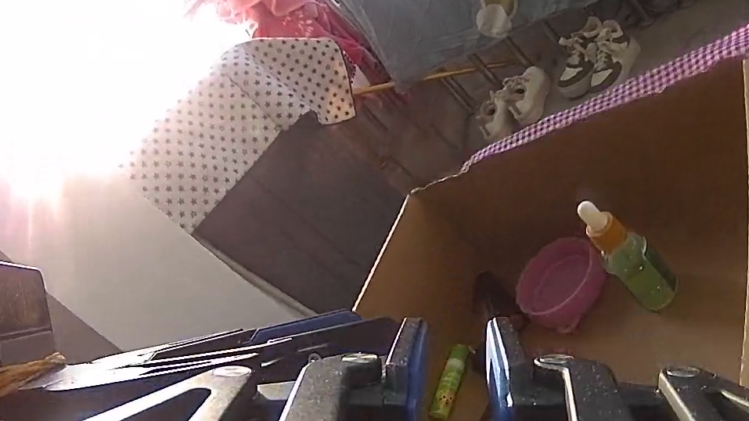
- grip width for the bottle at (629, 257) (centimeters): 2.9
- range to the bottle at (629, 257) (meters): 0.332
